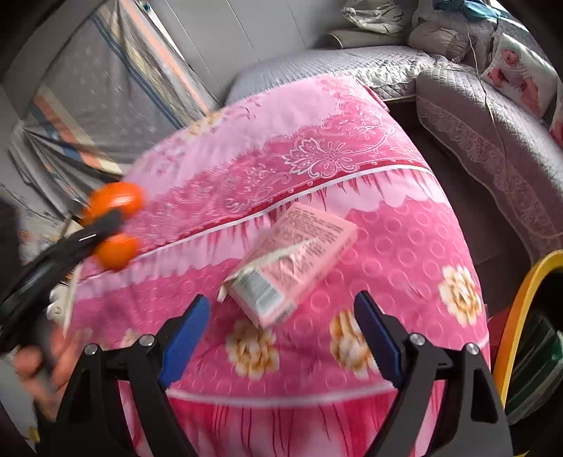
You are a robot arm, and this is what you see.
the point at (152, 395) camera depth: 4.4 centimetres
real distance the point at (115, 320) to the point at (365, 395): 32.4 centimetres
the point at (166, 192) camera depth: 34.6 centimetres
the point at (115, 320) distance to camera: 23.1 centimetres
